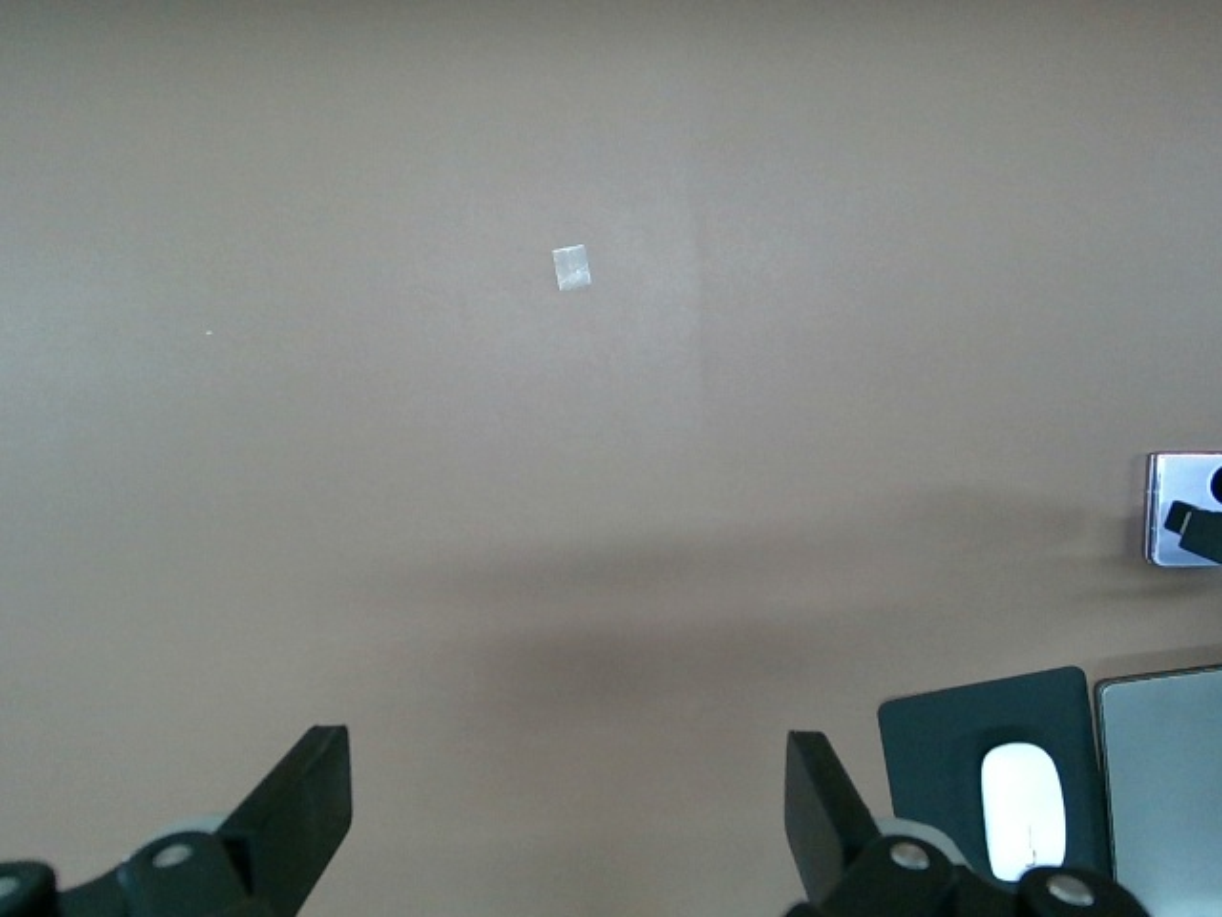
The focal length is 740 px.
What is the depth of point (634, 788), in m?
0.58
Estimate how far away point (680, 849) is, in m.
0.59
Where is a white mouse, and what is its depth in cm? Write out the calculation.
Location: (1020, 782)
Edge pixels: (983, 814), (1063, 807)
Apparent size = sqrt((1063 - 983)**2 + (814 - 807)**2) = 80 px
True size ~ 6.0 cm
Depth = focal length * true size / apparent size = 740 * 6.0 / 80 = 55.5 cm
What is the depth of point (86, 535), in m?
0.58
